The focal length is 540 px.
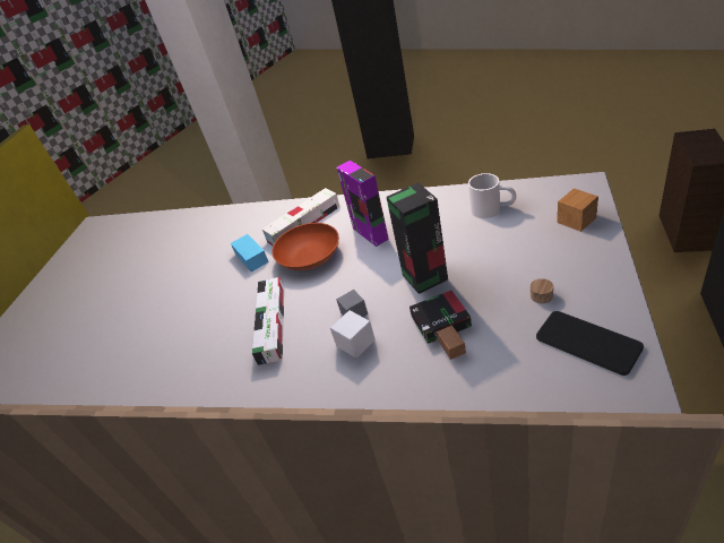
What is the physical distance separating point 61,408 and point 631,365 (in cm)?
92.9

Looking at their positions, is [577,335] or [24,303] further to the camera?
[24,303]

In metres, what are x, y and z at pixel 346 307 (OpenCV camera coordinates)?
(-0.029, 0.068, 1.036)

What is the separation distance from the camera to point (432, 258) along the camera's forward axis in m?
1.042

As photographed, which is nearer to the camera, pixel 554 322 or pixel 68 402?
pixel 554 322

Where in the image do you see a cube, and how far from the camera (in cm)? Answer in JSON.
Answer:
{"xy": [577, 209], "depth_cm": 109.3}

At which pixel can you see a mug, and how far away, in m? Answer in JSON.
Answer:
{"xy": [488, 198], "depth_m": 1.182}

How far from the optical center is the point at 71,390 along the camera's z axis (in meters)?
1.078

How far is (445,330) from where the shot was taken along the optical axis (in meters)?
0.960

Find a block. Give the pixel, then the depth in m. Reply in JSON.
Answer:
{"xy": [249, 252], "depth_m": 1.242}

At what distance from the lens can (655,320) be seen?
2.028 metres

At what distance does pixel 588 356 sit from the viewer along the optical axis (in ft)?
2.893

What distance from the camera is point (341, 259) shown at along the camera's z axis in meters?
1.213

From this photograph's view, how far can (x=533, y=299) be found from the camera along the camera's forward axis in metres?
1.003

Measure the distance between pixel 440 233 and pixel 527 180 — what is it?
400mm

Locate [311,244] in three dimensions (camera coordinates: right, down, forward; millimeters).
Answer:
(-118, -62, 1270)

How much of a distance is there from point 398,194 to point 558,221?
38.1 cm

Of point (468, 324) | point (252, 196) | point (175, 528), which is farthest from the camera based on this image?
point (252, 196)

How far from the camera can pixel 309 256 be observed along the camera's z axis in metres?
1.239

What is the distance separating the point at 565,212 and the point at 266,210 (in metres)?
0.739
